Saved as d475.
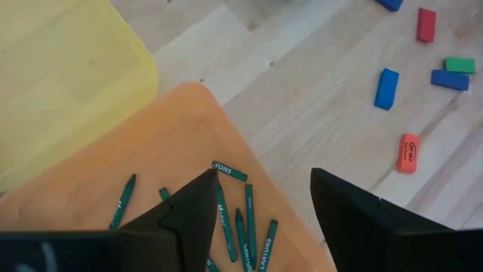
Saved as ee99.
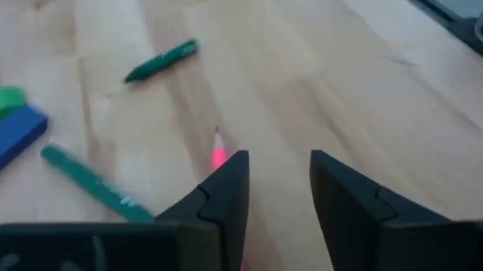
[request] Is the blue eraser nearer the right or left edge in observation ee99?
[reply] Left
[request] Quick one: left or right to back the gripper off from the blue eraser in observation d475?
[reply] Left
